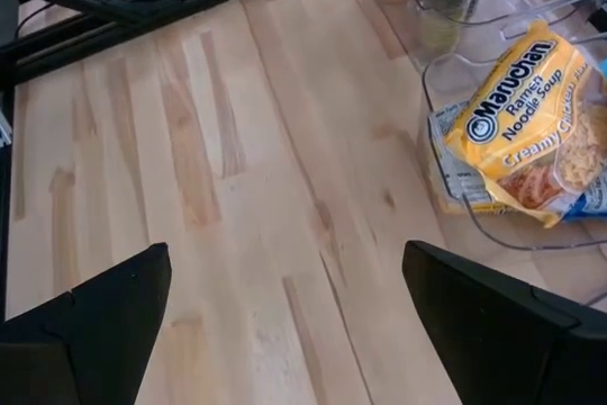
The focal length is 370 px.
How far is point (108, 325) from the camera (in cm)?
7.1
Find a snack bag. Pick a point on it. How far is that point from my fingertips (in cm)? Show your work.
Where the fingertips would meet: pixel (297, 263), depth ≈ 10.9 cm
Snack bag: pixel (535, 134), depth ≈ 26.7 cm
Ahead = object depth - fingertip depth = 26.7 - 10.9 = 15.8 cm
Right of the fingertips ≈ 19.1 cm
Down from the fingertips ≈ -6.7 cm
Distance = sqrt(ahead^2 + right^2 + down^2) = sqrt(15.8^2 + 19.1^2 + (-6.7)^2) = 25.7 cm
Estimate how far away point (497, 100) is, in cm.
27.4
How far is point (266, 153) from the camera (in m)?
0.42
